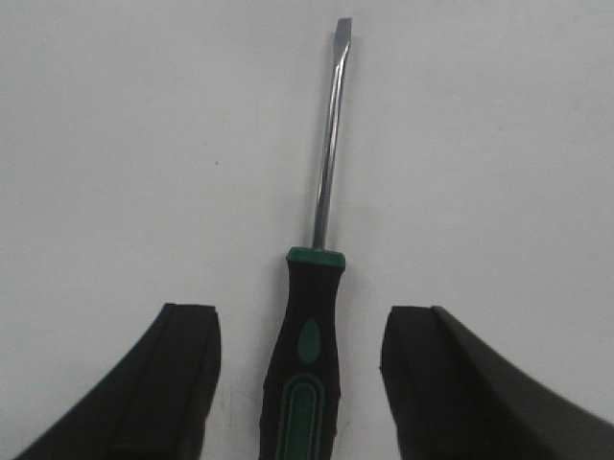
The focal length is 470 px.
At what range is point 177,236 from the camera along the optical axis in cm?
21.6

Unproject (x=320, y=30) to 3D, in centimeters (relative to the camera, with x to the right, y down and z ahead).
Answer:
(0.6, -8.3, 21.6)

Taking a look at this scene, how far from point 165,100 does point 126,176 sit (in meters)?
0.039

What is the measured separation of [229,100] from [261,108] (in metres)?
0.015

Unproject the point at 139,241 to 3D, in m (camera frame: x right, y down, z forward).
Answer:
(-0.076, 0.013, 0.216)

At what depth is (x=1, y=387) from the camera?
0.217 meters

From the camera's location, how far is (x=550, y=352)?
21.3cm

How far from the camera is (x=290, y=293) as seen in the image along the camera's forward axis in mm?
200

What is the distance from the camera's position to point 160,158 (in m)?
0.216

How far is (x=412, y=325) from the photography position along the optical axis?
10.4 cm

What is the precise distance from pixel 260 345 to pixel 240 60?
0.130 m

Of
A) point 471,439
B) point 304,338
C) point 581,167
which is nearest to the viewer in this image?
point 471,439

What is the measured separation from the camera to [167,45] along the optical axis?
21.7cm

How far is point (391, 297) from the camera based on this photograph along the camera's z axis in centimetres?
21.4

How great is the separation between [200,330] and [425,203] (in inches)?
5.58

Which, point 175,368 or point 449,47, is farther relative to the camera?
point 449,47

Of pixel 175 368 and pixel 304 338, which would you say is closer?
pixel 175 368

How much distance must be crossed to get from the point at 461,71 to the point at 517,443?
0.180 meters

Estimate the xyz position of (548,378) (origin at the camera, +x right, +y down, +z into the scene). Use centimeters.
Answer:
(10.7, 7.3, 21.3)

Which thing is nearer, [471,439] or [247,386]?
[471,439]

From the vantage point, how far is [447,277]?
0.214 meters

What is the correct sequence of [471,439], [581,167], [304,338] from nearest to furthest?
1. [471,439]
2. [304,338]
3. [581,167]

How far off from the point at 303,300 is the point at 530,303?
102mm
